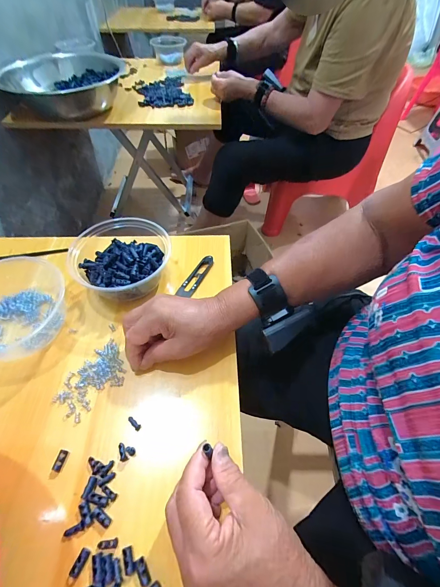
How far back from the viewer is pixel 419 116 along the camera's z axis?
204.1cm

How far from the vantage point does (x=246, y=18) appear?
4.382 feet

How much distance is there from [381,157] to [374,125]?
0.606 ft

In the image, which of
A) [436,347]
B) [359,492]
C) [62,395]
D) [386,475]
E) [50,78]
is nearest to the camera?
[436,347]

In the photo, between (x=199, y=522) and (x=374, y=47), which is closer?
(x=199, y=522)

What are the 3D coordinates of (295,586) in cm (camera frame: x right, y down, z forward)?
(5.2, 20.0, 19.3)

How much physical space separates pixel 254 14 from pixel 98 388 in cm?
171.1

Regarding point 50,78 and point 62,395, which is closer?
point 62,395

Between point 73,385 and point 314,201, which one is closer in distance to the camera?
point 73,385

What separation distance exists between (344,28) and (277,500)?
1.09 m

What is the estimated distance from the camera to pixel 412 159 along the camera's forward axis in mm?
1645

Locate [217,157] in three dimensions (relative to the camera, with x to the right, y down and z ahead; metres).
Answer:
(-0.007, -0.398, 0.830)

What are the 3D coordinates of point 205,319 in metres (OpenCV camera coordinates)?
(-0.016, 0.029, 0.316)

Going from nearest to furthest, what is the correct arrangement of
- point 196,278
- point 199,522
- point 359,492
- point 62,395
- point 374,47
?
1. point 199,522
2. point 359,492
3. point 62,395
4. point 196,278
5. point 374,47

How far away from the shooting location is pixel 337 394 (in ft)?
1.02

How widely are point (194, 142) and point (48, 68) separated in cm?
69.6

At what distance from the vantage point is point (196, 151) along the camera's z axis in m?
1.38

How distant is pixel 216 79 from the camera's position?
788 millimetres

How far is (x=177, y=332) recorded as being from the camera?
12.14 inches

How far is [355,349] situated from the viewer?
308 mm

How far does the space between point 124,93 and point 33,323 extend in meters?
0.79

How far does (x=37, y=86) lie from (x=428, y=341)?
3.334ft

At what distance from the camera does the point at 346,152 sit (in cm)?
91.2
